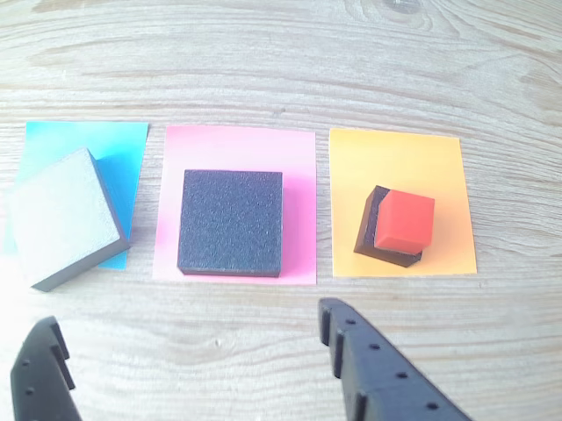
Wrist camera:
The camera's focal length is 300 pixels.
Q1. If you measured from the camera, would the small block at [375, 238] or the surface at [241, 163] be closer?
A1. The small block at [375, 238].

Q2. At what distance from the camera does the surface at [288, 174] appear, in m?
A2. 0.326 metres.

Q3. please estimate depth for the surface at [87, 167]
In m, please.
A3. 0.294 metres.

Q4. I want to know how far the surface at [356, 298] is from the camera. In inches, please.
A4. 11.5 inches.

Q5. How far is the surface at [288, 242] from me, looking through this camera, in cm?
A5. 30.4 centimetres.

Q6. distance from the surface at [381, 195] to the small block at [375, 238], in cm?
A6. 4.3 centimetres.

